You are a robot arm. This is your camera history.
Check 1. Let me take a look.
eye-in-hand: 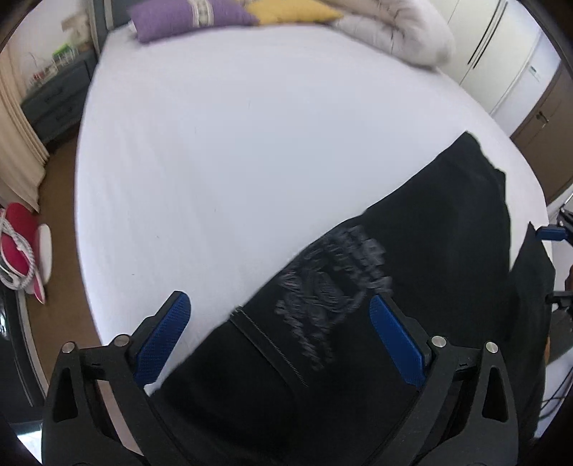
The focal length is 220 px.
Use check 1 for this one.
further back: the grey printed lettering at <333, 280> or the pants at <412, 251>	The pants.
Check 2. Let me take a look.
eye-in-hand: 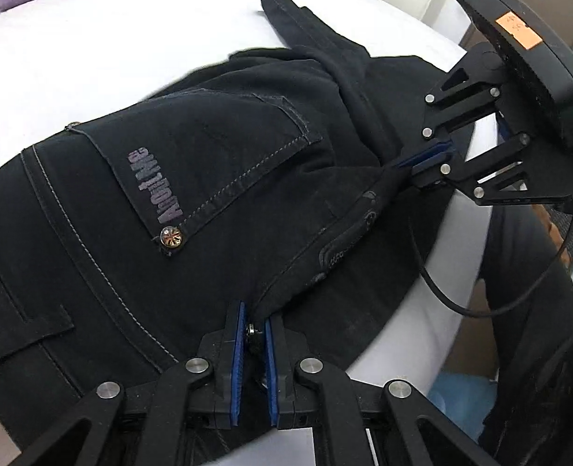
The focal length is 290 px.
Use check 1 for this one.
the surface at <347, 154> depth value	23.0 centimetres.
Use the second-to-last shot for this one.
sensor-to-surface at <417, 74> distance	55.7 centimetres.
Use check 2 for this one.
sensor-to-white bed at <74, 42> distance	25.4 centimetres.
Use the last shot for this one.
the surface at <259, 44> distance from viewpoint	32.0 centimetres.
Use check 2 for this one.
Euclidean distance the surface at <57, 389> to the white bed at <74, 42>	42.0 centimetres.
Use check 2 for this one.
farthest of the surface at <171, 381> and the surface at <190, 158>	The surface at <190, 158>.
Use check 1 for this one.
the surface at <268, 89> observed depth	27.6 centimetres.
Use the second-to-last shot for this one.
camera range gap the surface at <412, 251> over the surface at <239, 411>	7.3 centimetres.
